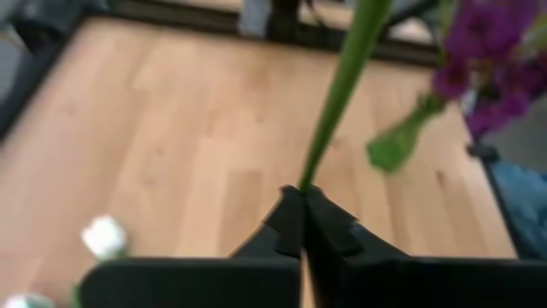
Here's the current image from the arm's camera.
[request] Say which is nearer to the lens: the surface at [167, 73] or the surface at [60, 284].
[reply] Of the surface at [60, 284] and the surface at [167, 73], the one nearer the lens is the surface at [60, 284].
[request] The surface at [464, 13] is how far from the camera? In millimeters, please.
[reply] From the lens, the surface at [464, 13] is about 180mm away.
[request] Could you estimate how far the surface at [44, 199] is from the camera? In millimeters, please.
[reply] Looking through the camera, the surface at [44, 199] is about 337mm away.
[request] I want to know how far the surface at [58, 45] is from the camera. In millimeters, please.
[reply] Looking through the camera, the surface at [58, 45] is about 450mm away.
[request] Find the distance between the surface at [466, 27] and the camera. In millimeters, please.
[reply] The surface at [466, 27] sits 182mm from the camera.
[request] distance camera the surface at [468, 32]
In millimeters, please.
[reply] From the lens, the surface at [468, 32] is about 183mm away.
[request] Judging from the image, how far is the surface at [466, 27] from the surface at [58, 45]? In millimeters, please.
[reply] A straight line from the surface at [466, 27] to the surface at [58, 45] would be 563mm long.
